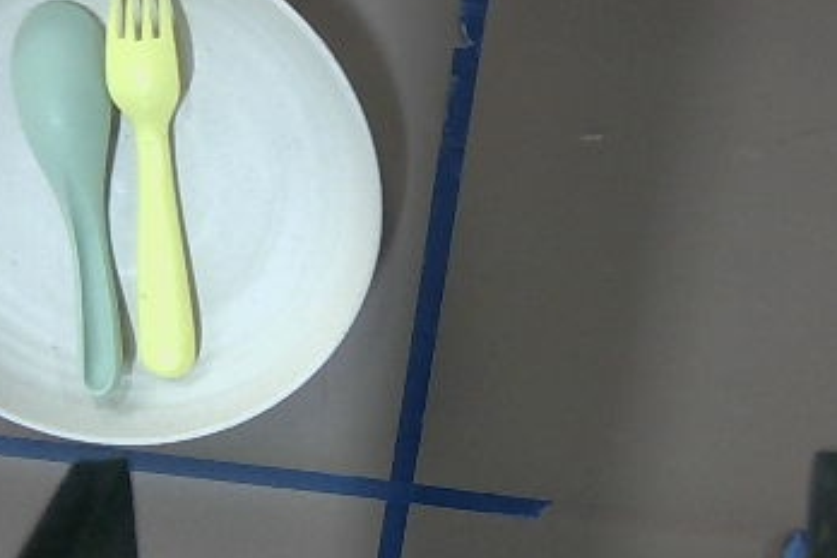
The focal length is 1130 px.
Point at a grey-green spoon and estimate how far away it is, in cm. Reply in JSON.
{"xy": [61, 42], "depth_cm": 39.6}
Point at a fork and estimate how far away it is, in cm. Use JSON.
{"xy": [140, 30], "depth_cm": 39.5}
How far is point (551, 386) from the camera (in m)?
0.455
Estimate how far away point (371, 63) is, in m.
0.412
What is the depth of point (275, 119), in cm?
41.5
